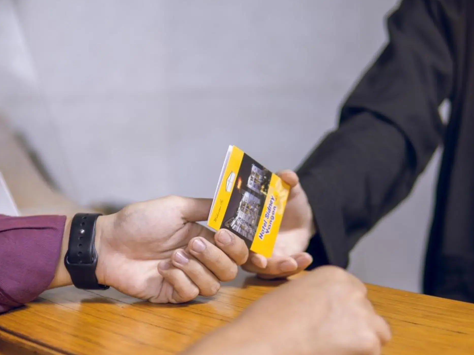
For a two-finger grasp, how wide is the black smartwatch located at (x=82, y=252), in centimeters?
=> 2.9 cm
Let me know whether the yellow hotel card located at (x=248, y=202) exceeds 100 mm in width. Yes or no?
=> no
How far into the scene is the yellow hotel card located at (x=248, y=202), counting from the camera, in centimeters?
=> 76.8 cm
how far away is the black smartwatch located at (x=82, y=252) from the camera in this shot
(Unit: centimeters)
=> 77.7 cm
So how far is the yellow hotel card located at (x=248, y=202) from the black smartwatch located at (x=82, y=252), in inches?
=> 6.4 in
